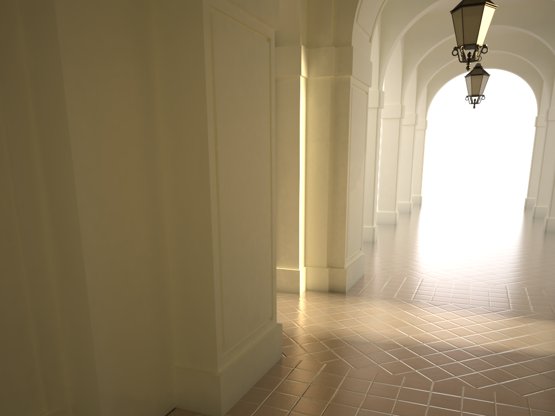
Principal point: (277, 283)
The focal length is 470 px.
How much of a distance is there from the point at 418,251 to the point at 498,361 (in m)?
6.79

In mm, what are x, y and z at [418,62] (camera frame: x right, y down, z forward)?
(4547, -7153, 15346)

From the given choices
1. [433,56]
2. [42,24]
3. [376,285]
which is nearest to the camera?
[42,24]

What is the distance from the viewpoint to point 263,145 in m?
4.78

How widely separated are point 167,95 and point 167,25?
0.52 metres

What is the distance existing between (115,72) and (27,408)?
250cm

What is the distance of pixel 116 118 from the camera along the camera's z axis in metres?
3.48

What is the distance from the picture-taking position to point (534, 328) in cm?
661

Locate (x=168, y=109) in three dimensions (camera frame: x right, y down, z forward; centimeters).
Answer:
(-89, -143, 389)

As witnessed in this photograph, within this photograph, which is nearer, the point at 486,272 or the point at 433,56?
the point at 486,272

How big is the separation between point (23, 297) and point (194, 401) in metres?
1.84

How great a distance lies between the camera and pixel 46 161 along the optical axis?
10.6ft

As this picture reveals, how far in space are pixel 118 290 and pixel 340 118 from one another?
543cm

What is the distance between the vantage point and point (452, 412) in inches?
176

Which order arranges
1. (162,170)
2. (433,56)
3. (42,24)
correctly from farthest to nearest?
1. (433,56)
2. (162,170)
3. (42,24)

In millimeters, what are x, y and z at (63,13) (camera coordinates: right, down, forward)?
(-1335, -1686, 2964)

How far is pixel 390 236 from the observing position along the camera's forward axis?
14178 mm

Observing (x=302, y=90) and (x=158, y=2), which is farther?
(x=302, y=90)

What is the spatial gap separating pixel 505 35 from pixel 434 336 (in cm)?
1600

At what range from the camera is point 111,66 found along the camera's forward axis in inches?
133

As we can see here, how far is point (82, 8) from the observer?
310cm

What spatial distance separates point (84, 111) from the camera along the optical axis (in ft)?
10.5

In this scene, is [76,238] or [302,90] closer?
[76,238]
